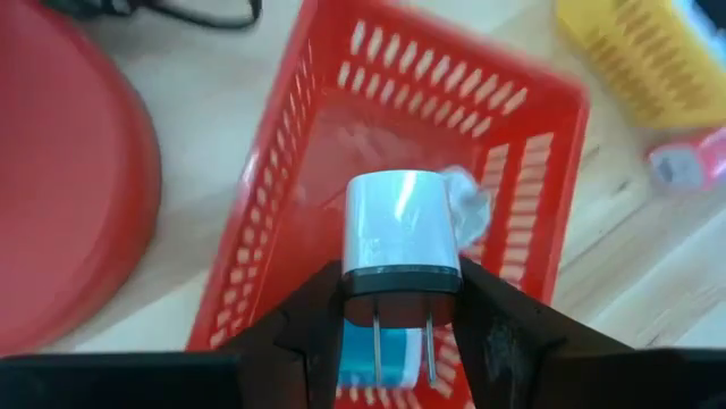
**Depth-wise, which is further back, the spot at <512, 30> or the spot at <118, 288>?**
spot at <512, 30>

**Quick one: how much further out is the spot at <463, 26> than the spot at <230, 36>, in inches? No need to be exact.**
1

**What's the range from the camera to the spot at <180, 178>, in inches? No need to be exact.**
6

**I want to know how far the spot at <296, 194> is from the spot at <512, 30>. Give it in inches. No need to be exact.**
6

**Say which is more distant from the camera: the spot at <296, 194> or the spot at <283, 324>.**
spot at <296, 194>

**How far is the spot at <118, 288> to the spot at <283, 324>, in inches? No need to be exact.**
5

